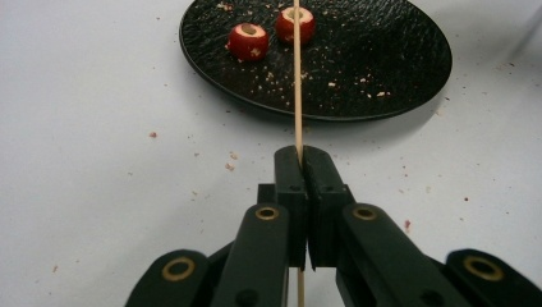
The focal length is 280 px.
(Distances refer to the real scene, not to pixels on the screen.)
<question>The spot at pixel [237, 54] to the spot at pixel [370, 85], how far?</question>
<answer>Best guess: 9.7 cm.</answer>
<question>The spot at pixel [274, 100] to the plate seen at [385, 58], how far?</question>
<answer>Best guess: 11.1 cm.</answer>
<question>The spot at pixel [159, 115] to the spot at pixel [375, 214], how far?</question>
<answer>Best guess: 15.8 cm.</answer>
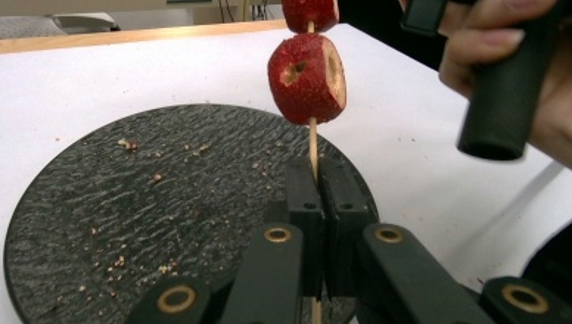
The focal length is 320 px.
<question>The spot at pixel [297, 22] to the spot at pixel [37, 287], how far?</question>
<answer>Best guess: 16.2 cm.</answer>
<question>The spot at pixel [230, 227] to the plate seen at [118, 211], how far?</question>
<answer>Best guess: 6.8 cm.</answer>
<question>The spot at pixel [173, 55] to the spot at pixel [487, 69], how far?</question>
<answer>Best guess: 34.9 cm.</answer>
